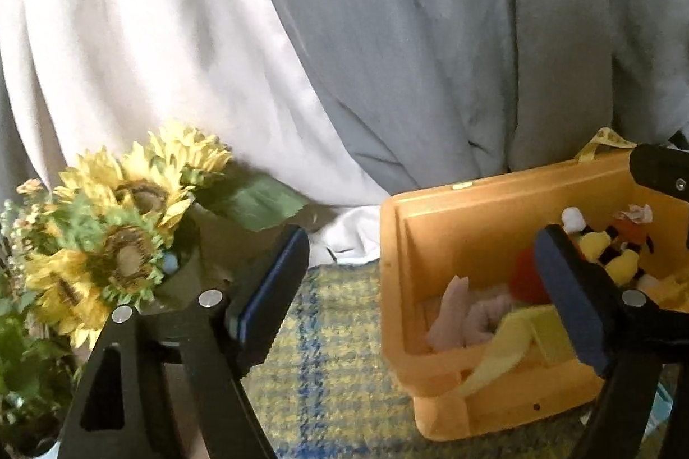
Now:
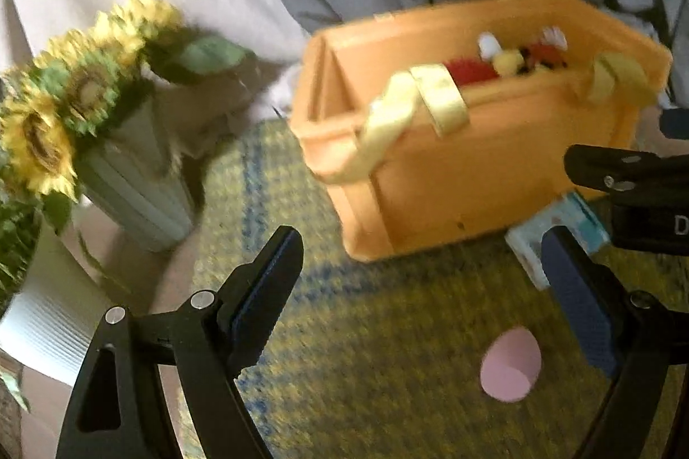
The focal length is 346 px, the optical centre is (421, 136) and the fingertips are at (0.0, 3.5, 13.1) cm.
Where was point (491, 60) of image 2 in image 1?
[576, 238]
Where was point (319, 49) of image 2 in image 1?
[393, 220]
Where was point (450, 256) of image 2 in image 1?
[524, 434]
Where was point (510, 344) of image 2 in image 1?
out of view
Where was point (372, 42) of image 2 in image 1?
[448, 211]
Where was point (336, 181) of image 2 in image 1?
[430, 398]
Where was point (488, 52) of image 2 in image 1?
[571, 226]
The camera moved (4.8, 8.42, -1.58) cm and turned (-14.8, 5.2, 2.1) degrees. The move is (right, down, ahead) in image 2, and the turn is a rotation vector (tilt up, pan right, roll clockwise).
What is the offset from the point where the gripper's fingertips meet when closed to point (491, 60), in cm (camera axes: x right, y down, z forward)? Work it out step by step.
Match in image 1: (576, 238)
Lens distortion: too large to triangulate
Depth: about 32.8 cm
Right of the camera: about 6.9 cm
Down from the camera: about -7.4 cm
From the fingertips = (right, down, depth) - fingertips = (6.9, -7.4, 32.8) - (0.0, 3.5, 13.1) = (6.9, -10.9, 19.7) cm
Between the fingers? no
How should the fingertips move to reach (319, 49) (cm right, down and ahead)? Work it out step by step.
Match in image 1: (393, 220)
Lens distortion: too large to triangulate
Depth: about 30.6 cm
Right of the camera: about -9.5 cm
Down from the camera: about -8.2 cm
From the fingertips = (right, down, depth) - fingertips = (-9.5, -8.2, 30.6) - (0.0, 3.5, 13.1) = (-9.5, -11.7, 17.5) cm
Between the fingers? no
